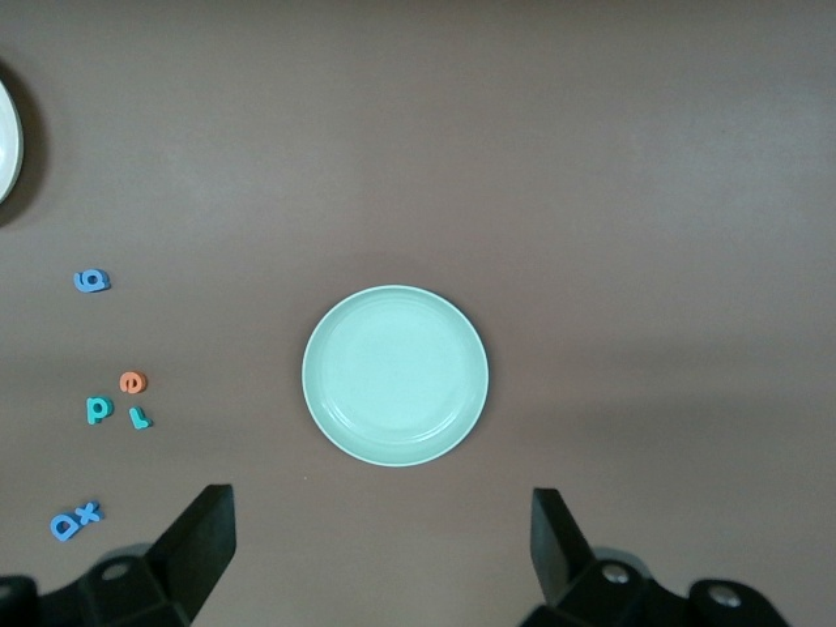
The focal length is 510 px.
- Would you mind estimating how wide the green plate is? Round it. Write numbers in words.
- twenty centimetres
